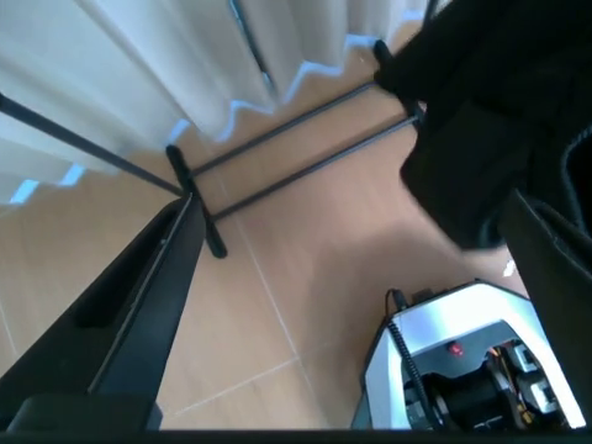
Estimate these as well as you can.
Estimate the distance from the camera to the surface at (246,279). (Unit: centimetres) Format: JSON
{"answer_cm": 128}
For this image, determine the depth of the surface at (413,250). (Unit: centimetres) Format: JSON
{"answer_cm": 123}
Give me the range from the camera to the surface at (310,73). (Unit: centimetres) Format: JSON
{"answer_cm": 134}
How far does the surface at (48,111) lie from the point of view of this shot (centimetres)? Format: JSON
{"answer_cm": 103}
